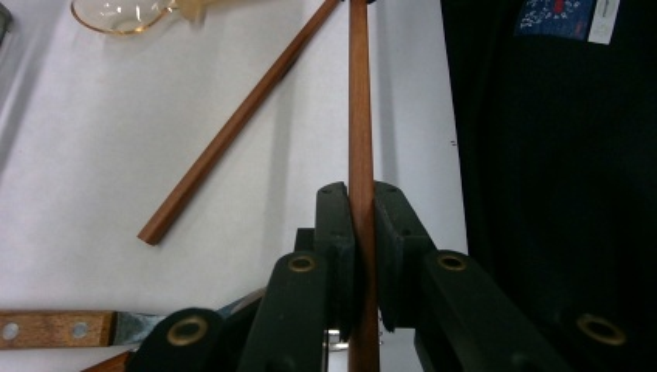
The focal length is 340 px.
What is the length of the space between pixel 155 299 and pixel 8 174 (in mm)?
97

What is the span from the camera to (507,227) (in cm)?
19.0

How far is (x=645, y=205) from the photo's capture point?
168 millimetres

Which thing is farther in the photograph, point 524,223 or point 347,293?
point 524,223

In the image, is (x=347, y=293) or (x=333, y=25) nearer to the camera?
(x=347, y=293)

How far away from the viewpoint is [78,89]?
175 millimetres

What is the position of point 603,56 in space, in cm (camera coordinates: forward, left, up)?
(21.3, -17.5, 8.3)

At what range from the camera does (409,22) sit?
191mm

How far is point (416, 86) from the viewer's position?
0.583 feet

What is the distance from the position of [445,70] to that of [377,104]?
43 millimetres

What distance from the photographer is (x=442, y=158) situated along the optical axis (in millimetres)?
165

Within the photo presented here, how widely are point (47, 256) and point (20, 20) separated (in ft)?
0.455

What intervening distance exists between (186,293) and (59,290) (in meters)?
0.055

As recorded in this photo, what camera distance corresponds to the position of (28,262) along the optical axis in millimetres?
146

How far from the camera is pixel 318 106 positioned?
0.568 feet

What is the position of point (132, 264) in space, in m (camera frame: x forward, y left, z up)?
(0.147, 0.086, -0.034)

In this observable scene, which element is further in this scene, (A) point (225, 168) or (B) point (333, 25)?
(B) point (333, 25)
